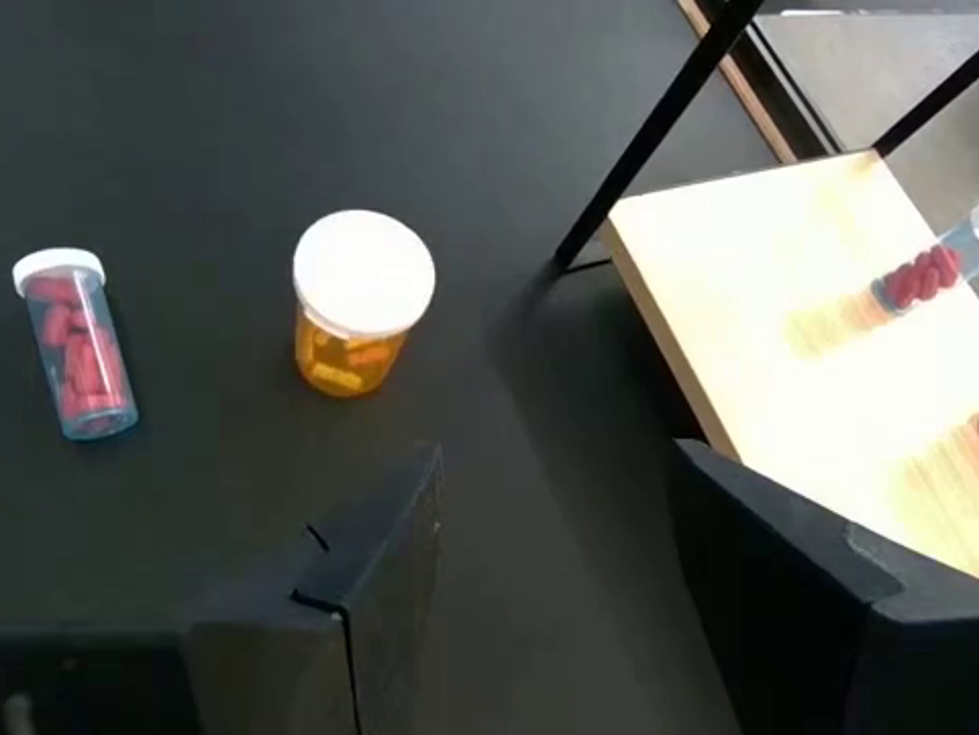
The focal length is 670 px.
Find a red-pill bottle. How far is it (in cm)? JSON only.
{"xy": [60, 272], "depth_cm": 22.3}
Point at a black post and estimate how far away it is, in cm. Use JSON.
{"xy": [712, 54], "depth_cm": 21.3}
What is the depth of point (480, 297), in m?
0.30
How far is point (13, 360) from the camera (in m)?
0.23
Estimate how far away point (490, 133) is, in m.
0.34
